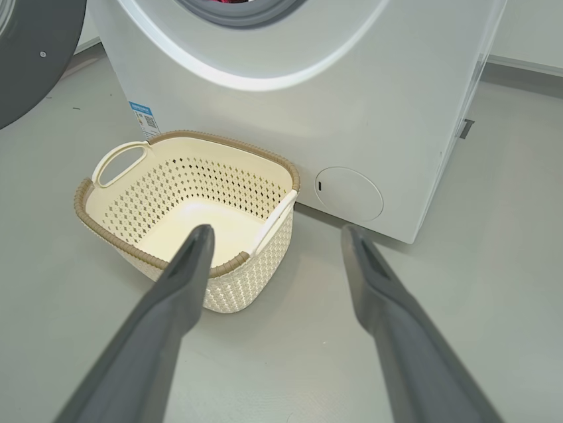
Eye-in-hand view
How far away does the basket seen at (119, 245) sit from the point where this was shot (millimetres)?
Approx. 369 millimetres.
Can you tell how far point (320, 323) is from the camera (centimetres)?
Approx. 44.4 centimetres.
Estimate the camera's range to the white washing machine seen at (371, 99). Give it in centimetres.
Approx. 37.1 centimetres.
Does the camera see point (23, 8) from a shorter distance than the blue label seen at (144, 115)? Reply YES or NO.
YES.
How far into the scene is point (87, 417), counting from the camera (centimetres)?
Approx. 5.0 centimetres.
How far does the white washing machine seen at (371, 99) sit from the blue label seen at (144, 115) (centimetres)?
Approx. 46.6 centimetres.
